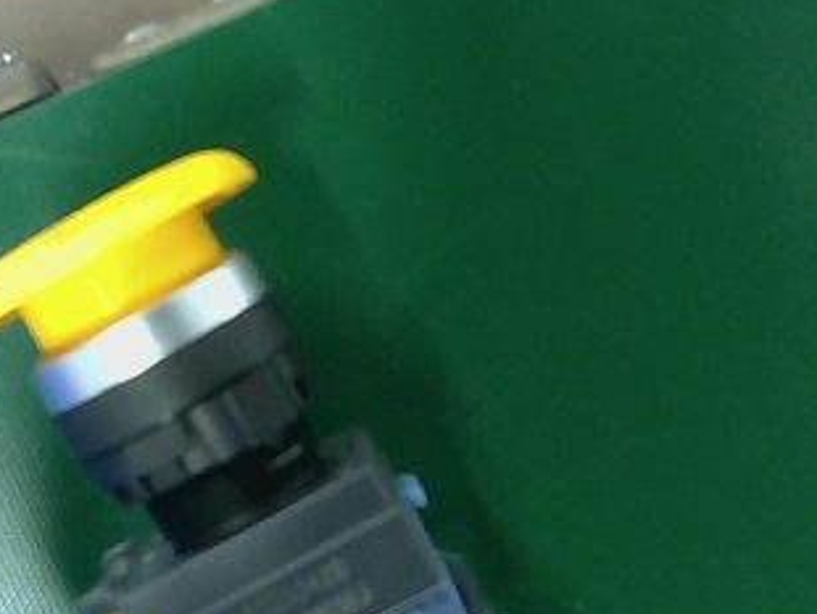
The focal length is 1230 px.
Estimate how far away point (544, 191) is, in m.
0.190
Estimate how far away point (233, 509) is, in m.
0.139
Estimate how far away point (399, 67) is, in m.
0.187
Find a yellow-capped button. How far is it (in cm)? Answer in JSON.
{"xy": [130, 246], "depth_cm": 13.7}
